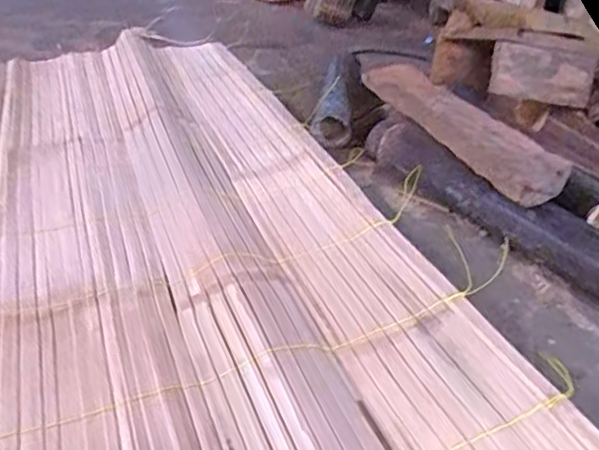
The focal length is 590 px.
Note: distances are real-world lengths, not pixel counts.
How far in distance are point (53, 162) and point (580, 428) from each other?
891mm

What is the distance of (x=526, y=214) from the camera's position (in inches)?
33.98

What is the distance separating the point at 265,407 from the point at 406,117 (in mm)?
615

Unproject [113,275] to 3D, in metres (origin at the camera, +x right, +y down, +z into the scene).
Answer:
(-0.250, 0.068, 0.801)

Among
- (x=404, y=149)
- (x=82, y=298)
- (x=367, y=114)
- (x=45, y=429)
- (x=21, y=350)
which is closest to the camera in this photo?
(x=45, y=429)

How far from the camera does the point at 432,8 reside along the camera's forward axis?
1.716 meters

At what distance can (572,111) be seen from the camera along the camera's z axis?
1.039m

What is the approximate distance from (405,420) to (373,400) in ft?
0.135

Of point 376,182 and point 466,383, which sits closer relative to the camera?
point 466,383

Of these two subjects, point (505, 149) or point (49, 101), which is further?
point (49, 101)

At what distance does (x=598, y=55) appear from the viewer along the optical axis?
0.991m

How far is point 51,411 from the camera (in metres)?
0.616

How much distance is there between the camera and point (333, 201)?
1017 millimetres

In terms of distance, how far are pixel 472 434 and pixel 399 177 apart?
501 mm

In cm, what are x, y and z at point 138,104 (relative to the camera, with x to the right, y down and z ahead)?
(-33.3, -24.8, 122.8)

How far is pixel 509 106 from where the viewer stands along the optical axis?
3.667 ft

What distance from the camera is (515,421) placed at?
0.620 m

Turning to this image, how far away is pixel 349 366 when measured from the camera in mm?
698

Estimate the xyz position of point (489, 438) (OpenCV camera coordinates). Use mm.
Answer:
(195, 218, 608)

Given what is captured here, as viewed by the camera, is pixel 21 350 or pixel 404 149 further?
pixel 404 149

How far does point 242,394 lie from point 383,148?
0.566m

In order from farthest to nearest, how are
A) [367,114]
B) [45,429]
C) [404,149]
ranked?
[367,114]
[404,149]
[45,429]

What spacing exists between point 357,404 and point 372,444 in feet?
0.173
